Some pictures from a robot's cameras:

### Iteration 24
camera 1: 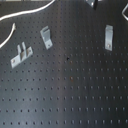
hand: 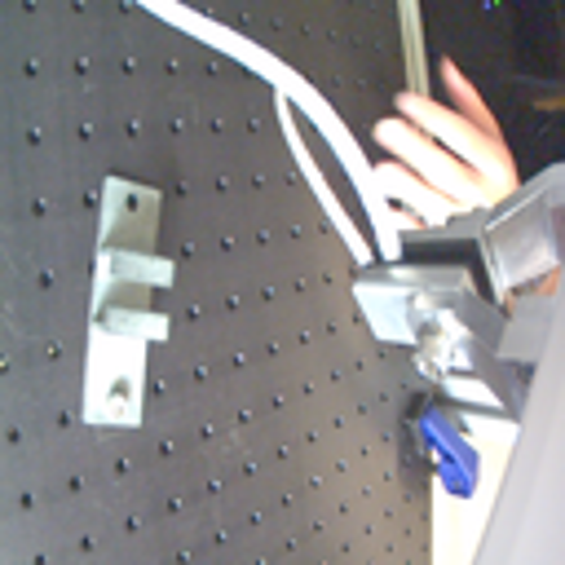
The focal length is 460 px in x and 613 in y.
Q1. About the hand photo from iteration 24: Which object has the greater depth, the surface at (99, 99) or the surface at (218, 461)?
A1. the surface at (218, 461)


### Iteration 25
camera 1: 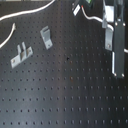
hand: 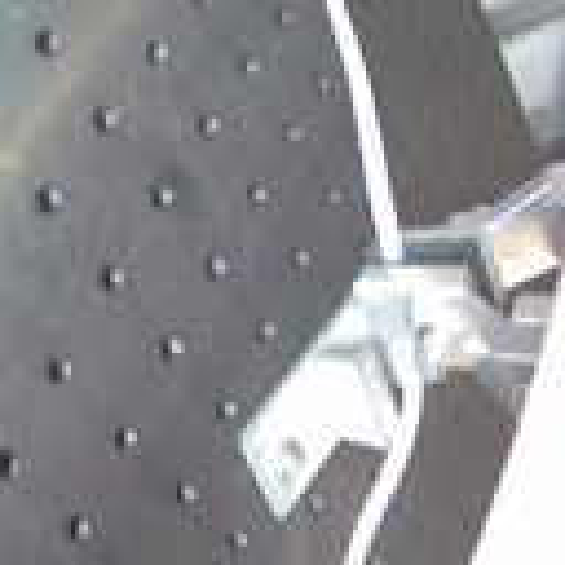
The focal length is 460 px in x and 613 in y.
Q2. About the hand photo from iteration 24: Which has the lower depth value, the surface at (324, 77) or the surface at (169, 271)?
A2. the surface at (169, 271)

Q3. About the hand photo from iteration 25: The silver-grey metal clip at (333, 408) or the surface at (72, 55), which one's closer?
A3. the surface at (72, 55)

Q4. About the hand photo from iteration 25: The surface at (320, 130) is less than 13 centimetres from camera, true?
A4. no

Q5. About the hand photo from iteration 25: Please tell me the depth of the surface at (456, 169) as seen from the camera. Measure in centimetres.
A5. 23.7 centimetres

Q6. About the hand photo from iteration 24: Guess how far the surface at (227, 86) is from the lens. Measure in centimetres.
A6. 25.3 centimetres

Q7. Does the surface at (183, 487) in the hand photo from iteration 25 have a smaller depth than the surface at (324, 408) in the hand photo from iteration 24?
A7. yes

